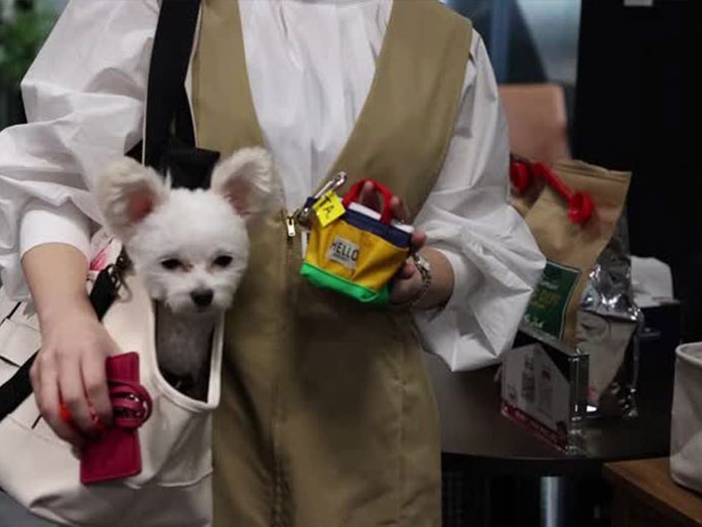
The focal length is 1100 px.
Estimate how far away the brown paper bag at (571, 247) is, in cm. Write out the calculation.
Opposite edges: (573, 160), (536, 328)
Actual size ≈ 23.5 cm
Size in the image = √((573 - 536)² + (328 - 160)²) = 172 px
Depth = focal length × actual size / size in the image = 1100 × 23.5 / 172 = 150.3 cm
